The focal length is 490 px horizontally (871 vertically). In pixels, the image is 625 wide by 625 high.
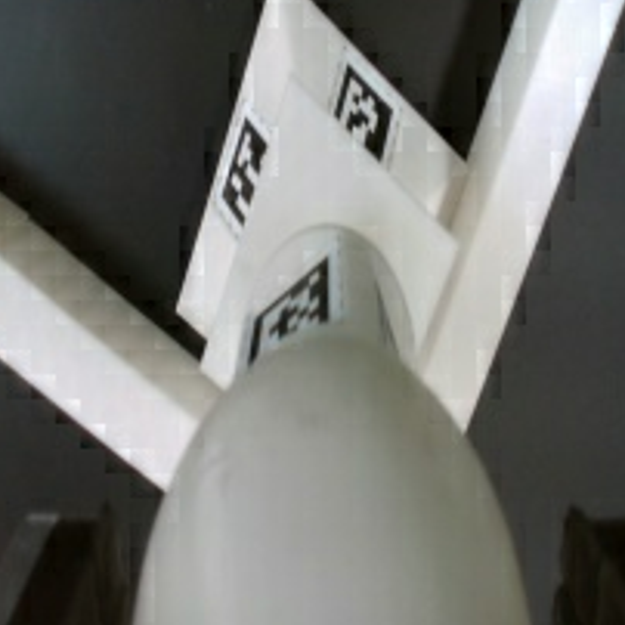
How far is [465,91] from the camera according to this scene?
19.3 centimetres

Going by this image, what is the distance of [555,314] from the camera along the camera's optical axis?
21.0 cm

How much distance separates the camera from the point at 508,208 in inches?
6.70

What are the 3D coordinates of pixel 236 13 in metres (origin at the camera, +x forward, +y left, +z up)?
(0.186, 0.029, 0.064)

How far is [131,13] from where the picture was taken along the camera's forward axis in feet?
0.606

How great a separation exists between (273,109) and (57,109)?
8.7cm

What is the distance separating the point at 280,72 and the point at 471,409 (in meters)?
0.100

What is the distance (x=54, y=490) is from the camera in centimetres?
21.7

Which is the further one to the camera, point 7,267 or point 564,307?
point 564,307

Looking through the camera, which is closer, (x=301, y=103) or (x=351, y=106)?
(x=301, y=103)

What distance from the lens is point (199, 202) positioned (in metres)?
0.197

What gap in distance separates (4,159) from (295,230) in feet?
0.431

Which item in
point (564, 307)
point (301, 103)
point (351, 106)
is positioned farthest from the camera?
point (564, 307)

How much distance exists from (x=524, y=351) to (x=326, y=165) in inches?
4.77

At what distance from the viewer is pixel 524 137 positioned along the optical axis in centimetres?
16.6

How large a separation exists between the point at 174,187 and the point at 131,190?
0.68 inches

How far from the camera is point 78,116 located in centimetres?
19.0

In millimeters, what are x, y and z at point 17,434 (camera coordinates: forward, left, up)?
(212, 128, -30)

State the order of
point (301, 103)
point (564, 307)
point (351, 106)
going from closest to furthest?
1. point (301, 103)
2. point (351, 106)
3. point (564, 307)

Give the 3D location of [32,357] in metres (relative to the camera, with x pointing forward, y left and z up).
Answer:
(0.185, 0.106, -0.010)

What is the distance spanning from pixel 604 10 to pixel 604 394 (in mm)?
100

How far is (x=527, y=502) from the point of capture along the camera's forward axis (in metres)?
0.224

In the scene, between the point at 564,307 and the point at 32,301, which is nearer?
the point at 32,301
